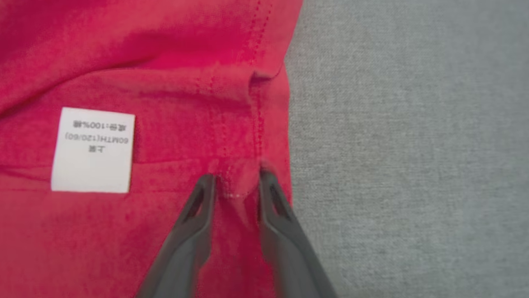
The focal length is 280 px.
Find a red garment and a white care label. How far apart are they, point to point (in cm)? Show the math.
Red garment: pixel (134, 23), depth ≈ 10.0 cm
White care label: pixel (94, 140), depth ≈ 10.1 cm
Offset across the image ≈ 4.5 cm
Depth offset = 10.1 - 10.0 = 0.1 cm
Distance = √(offset across the image² + depth offset²) = √(4.5² + 0.1²) = 4.5 cm
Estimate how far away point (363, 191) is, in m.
0.112
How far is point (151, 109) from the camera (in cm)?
10.8
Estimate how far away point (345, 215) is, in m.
0.110
